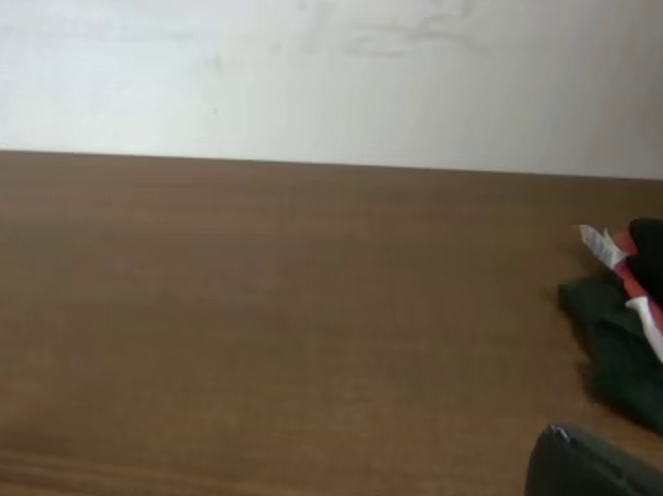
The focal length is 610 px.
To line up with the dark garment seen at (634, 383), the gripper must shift right.
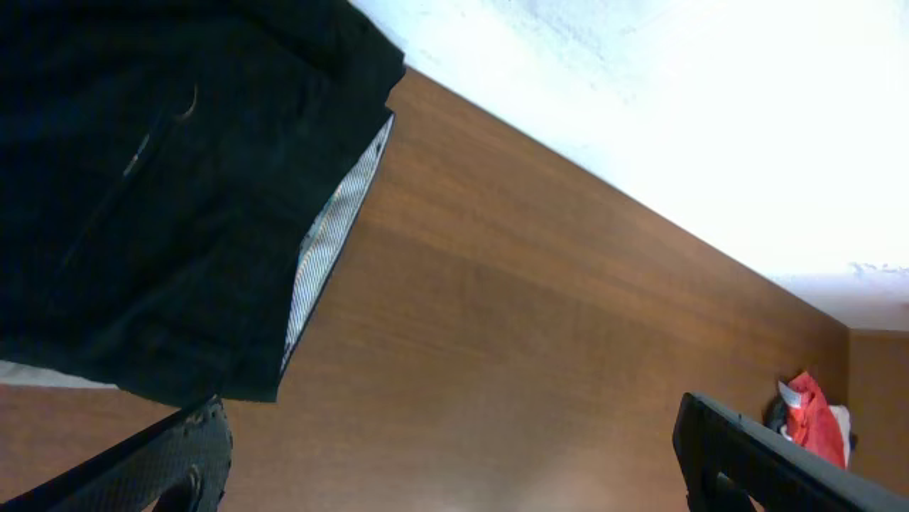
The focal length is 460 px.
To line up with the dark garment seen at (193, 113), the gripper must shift left.
